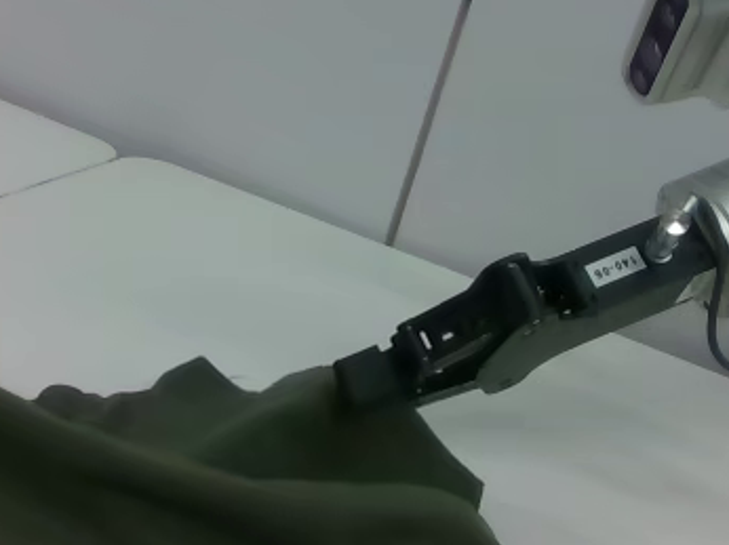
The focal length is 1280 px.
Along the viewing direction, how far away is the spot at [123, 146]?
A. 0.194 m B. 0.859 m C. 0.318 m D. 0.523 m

B

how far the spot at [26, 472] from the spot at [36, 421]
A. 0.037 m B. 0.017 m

B

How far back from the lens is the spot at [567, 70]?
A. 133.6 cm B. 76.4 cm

B

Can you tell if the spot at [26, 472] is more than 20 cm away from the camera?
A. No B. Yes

B

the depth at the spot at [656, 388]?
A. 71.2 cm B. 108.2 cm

A

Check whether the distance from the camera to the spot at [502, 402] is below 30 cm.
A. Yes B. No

B

